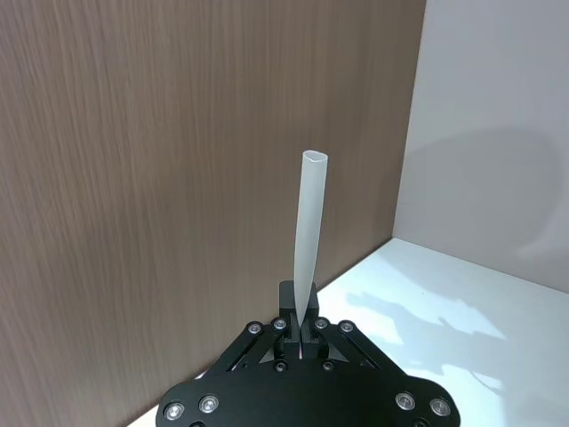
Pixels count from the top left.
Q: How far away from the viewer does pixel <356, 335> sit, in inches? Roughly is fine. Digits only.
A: 5
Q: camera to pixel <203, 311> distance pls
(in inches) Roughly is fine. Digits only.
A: 16
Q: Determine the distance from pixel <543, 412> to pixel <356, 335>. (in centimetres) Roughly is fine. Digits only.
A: 41
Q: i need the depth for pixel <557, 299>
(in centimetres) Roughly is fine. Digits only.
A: 60
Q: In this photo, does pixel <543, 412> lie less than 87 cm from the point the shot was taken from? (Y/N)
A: Y.
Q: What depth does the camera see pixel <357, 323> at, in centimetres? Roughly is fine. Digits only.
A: 50
